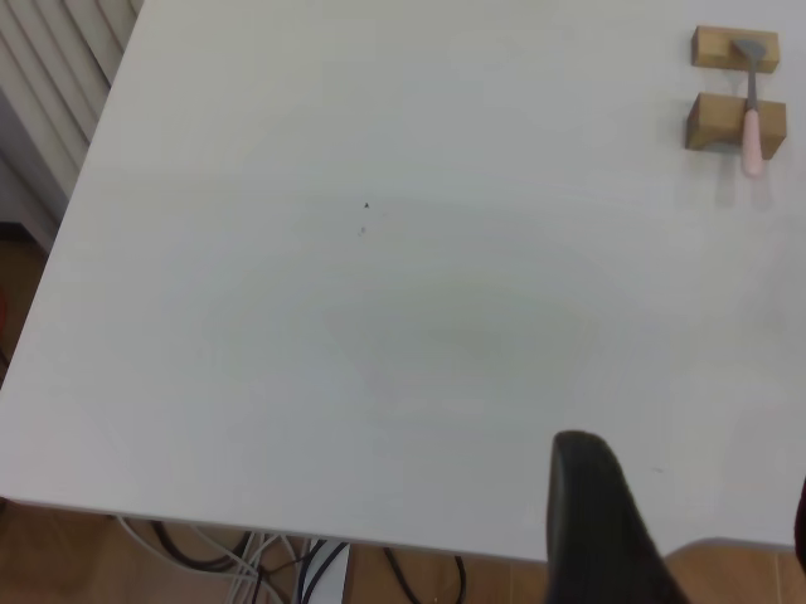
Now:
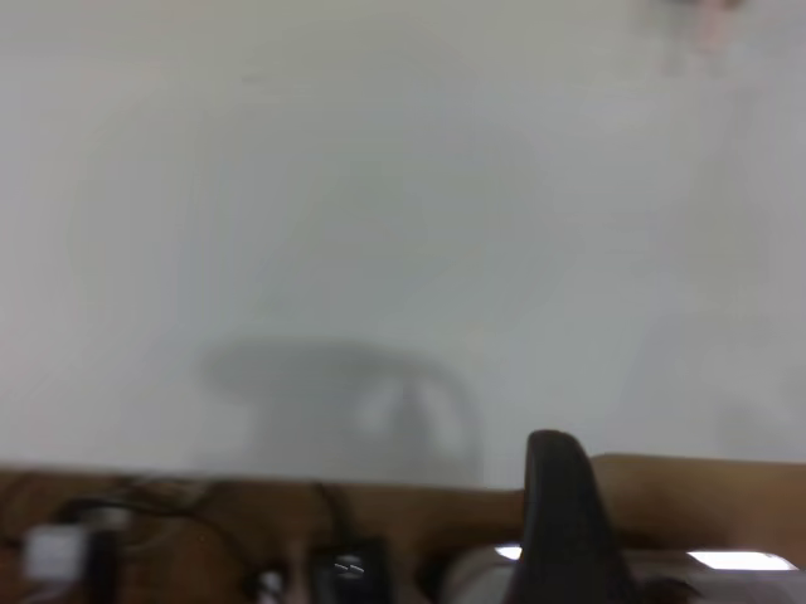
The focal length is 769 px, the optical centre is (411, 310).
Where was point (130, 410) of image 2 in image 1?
[256, 469]
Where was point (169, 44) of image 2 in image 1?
[323, 182]
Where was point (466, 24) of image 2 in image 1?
[566, 170]
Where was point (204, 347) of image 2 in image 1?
[329, 416]
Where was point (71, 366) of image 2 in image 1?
[209, 427]
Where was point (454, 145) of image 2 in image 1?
[557, 257]
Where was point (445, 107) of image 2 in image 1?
[549, 229]
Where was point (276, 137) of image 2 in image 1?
[404, 249]
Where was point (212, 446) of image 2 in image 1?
[327, 507]
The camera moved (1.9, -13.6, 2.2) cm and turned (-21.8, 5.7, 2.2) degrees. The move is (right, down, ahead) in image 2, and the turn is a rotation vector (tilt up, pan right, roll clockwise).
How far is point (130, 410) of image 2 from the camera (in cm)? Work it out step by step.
Same point in image 1: (256, 469)
Lens distortion: small
Without the rotation = (256, 469) rotated by (21.8, -5.7, -2.2) degrees = (176, 180)
Disparity in y = 180 − 410 = -230 px
Pixels from centre = 180 − 310 = -130 px
Depth = (focal length × move down − pixels from centre × move ahead) ÷ disparity = (769 × (-13.6) − (-130) × 2.2) ÷ (-230) = (-10458.4 − (-286)) ÷ (-230) = -10172.4 ÷ (-230) = 44.2 cm
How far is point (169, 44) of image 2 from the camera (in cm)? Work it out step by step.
Same point in image 1: (323, 182)
Lens distortion: small
Without the rotation = (323, 182) rotated by (21.8, -5.7, -2.2) degrees = (211, -157)
Disparity in y = -157 − 44 = -201 px
Pixels from centre = -157 − 310 = -467 px
Depth = (focal length × move down − pixels from centre × move ahead) ÷ disparity = (769 × (-13.6) − (-467) × 2.2) ÷ (-201) = (-10458.4 − (-1027.4)) ÷ (-201) = -9431 ÷ (-201) = 46.9 cm
